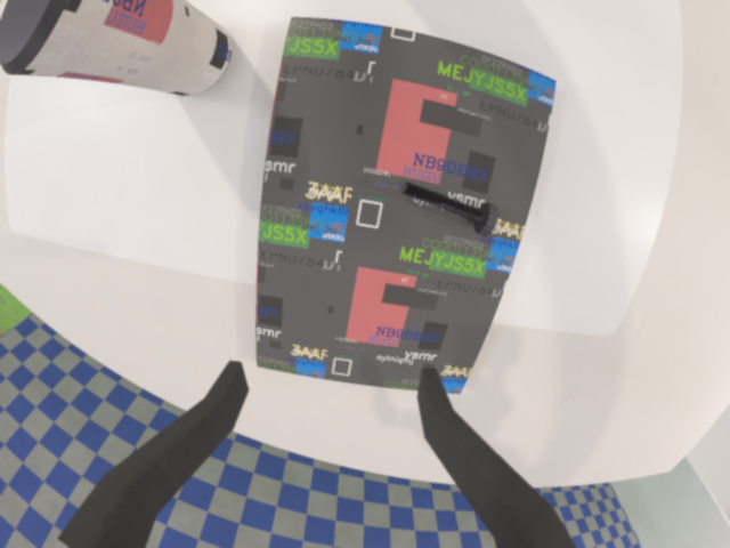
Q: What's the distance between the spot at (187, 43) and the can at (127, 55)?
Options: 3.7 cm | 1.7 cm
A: 3.7 cm
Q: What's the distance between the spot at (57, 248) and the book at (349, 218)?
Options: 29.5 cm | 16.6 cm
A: 29.5 cm
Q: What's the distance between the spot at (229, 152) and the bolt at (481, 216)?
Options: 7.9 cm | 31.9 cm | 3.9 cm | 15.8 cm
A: 15.8 cm
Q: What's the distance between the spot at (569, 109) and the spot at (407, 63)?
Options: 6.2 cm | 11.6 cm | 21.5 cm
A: 11.6 cm
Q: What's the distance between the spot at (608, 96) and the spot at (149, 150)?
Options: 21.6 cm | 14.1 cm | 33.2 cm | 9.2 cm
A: 33.2 cm
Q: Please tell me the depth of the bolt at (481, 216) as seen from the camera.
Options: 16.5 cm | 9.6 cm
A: 16.5 cm
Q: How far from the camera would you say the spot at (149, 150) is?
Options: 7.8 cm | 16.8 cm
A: 16.8 cm
